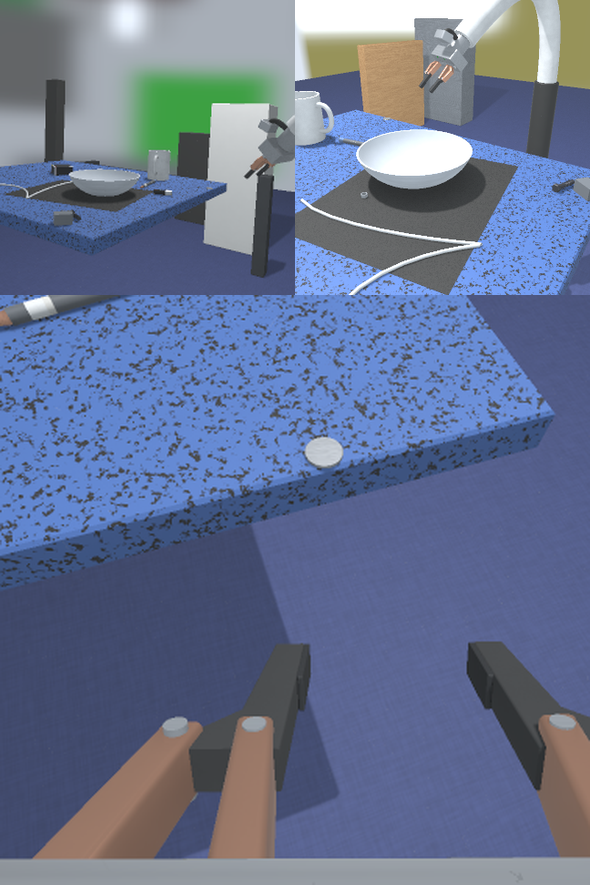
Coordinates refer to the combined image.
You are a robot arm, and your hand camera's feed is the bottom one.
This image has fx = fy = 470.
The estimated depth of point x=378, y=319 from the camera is 0.292m.
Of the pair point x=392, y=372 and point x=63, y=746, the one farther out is point x=63, y=746.
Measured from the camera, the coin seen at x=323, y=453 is 0.241m away.
